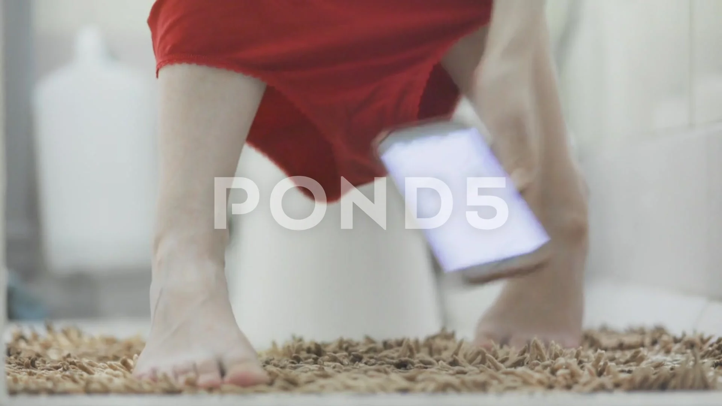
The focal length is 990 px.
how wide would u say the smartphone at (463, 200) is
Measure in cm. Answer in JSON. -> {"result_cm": 7.5}
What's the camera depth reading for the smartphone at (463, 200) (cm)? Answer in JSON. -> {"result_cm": 73.3}
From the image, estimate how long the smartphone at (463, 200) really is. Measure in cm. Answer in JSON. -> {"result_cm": 14.0}
